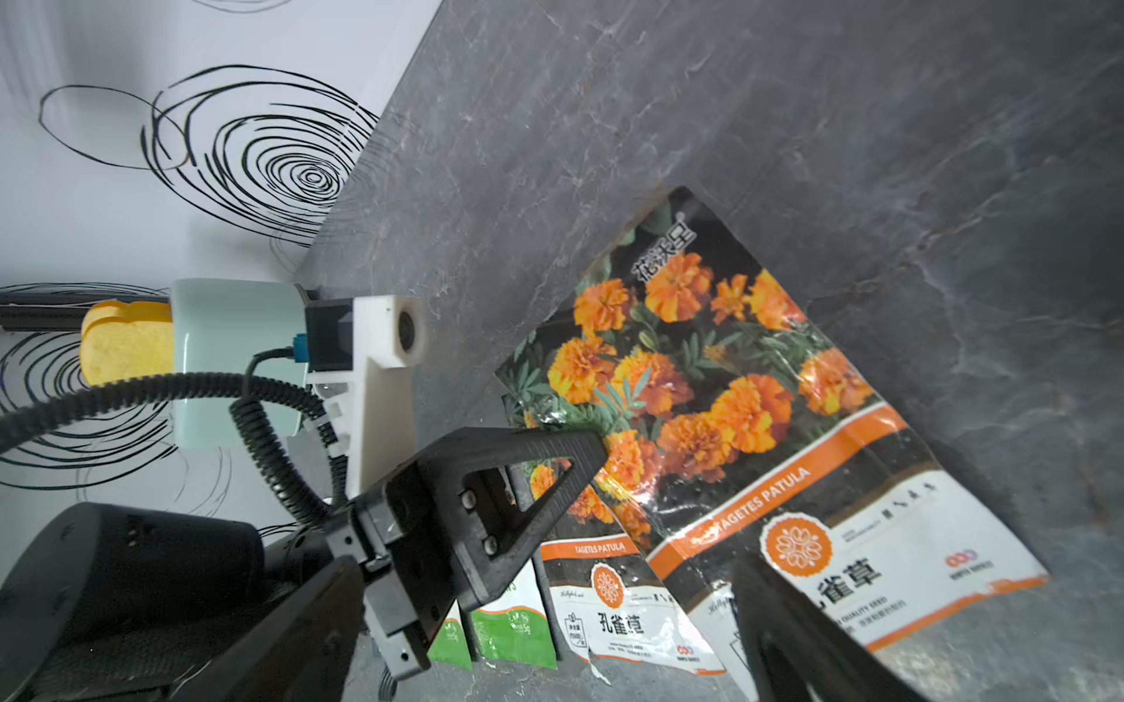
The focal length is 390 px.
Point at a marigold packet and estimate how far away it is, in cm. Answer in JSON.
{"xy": [767, 459], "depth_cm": 15.0}
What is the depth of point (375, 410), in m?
0.179
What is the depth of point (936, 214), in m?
0.141
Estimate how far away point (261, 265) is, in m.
0.727
